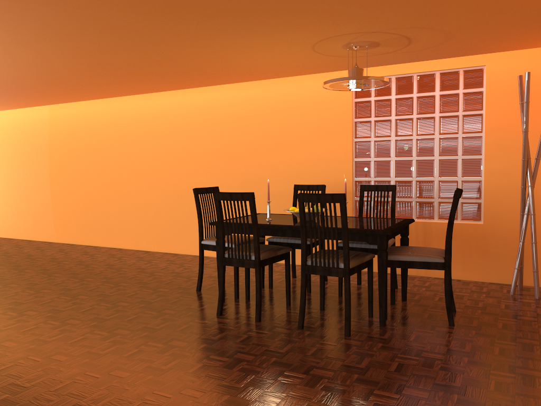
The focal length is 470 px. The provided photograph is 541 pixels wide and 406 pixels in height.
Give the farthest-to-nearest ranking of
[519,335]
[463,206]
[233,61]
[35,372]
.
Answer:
[463,206] → [233,61] → [519,335] → [35,372]

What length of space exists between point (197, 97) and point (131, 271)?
1.93 m

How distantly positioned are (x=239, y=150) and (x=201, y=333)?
8.01 feet

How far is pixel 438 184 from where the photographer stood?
390 cm

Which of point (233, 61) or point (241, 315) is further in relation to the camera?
point (233, 61)

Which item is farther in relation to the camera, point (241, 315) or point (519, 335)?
point (241, 315)

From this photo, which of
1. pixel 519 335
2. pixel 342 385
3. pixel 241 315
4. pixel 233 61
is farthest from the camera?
pixel 233 61

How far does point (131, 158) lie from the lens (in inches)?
216

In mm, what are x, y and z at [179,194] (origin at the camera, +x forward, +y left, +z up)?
(5187, 1009, 91)

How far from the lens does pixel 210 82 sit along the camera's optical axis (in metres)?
4.17

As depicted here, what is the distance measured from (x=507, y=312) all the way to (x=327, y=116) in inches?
87.2

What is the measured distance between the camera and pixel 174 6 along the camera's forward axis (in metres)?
2.21

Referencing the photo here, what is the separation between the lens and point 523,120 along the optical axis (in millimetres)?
3338

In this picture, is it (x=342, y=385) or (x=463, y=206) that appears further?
(x=463, y=206)

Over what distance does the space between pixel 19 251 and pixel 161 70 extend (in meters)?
3.27

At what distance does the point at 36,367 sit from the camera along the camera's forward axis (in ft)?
7.45

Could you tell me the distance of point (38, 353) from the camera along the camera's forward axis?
8.00 ft

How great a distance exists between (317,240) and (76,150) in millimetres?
3704

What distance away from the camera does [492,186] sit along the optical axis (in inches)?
146

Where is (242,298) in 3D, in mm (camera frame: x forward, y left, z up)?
(3416, 206, -695)

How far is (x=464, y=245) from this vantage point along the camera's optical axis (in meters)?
3.83

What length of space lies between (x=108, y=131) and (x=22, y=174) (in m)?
1.75

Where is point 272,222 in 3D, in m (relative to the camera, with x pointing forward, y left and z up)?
(3.16, -0.02, -0.13)
